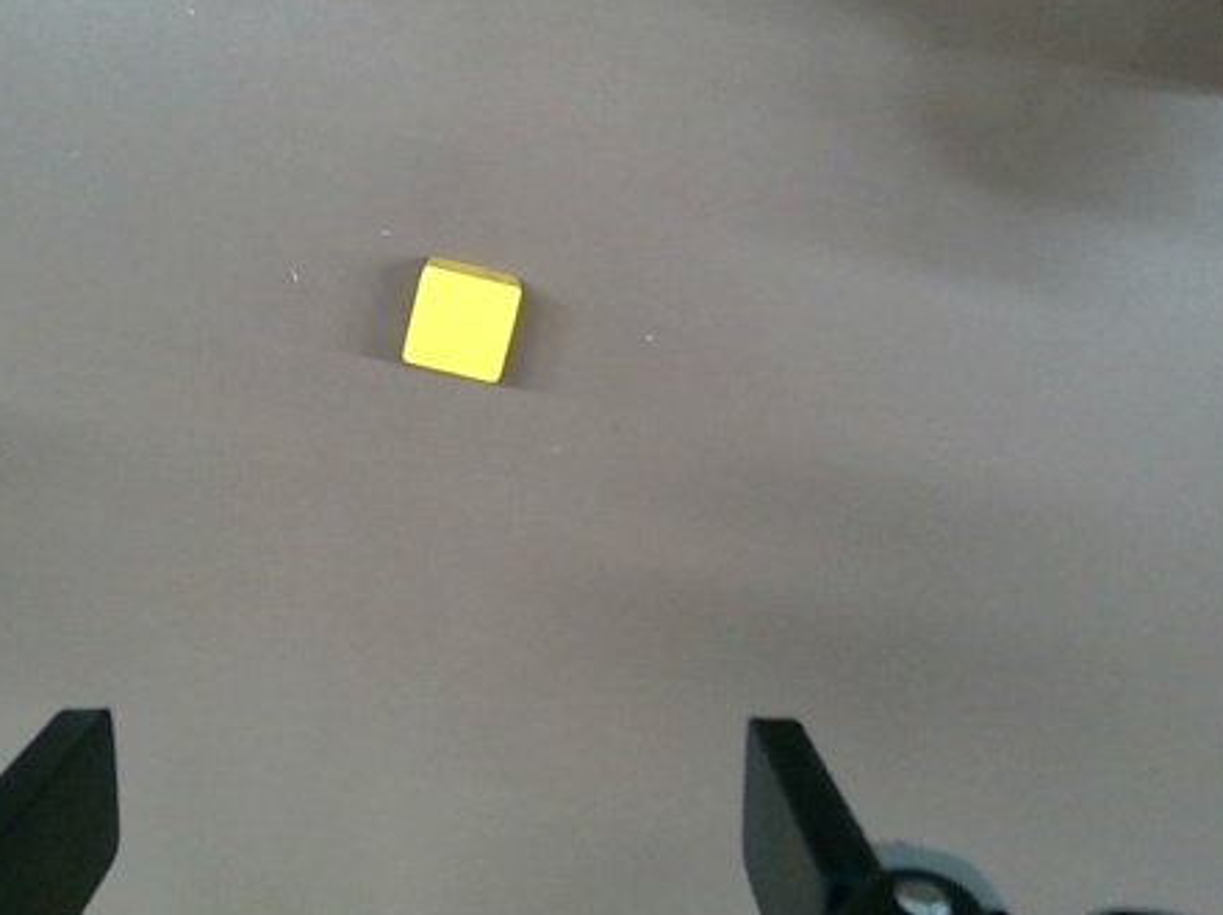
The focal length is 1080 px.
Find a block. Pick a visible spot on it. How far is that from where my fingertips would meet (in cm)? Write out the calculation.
Where the fingertips would meet: at (441, 744), depth: about 16.4 cm
Block: at (458, 320), depth: about 53.2 cm
Forward = object depth - fingertip depth = 53.2 - 16.4 = 36.8 cm
Right of the fingertips: about -1.5 cm
Down from the fingertips: about -7.6 cm
Straight-line distance = sqrt(forward^2 + right^2 + down^2) = sqrt(36.8^2 + (-1.5)^2 + (-7.6)^2) = 37.6 cm
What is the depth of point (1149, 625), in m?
0.619
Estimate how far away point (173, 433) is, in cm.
59.1
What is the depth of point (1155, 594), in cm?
61.5
